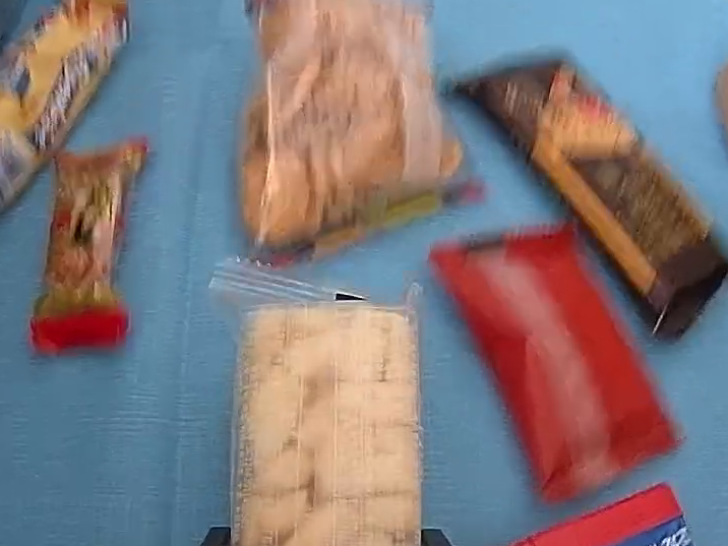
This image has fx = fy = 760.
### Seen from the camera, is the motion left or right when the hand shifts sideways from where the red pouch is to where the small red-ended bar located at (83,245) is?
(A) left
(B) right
A

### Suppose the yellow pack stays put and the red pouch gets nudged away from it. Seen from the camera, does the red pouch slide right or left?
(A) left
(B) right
B

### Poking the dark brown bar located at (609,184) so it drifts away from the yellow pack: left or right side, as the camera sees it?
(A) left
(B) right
A

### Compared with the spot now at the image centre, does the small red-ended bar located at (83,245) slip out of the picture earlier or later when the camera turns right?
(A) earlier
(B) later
A

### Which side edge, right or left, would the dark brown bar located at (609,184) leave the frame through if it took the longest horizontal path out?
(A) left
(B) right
A

